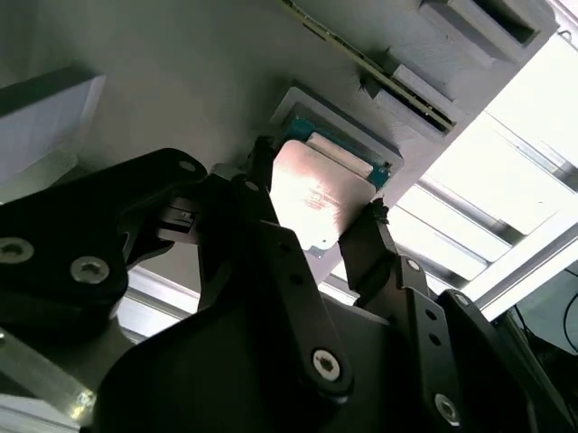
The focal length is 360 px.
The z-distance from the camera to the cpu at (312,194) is 14.4cm.
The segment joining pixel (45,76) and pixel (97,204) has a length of 8.7cm.
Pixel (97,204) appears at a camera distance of 7.9cm.
